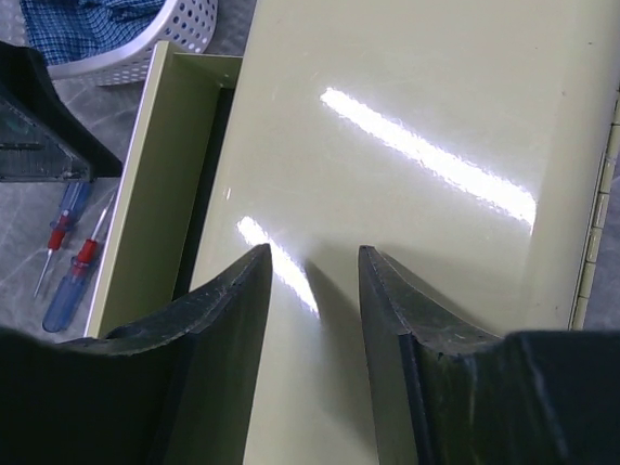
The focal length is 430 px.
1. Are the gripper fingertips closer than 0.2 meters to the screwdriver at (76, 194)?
No
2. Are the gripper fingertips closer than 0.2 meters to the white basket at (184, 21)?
No
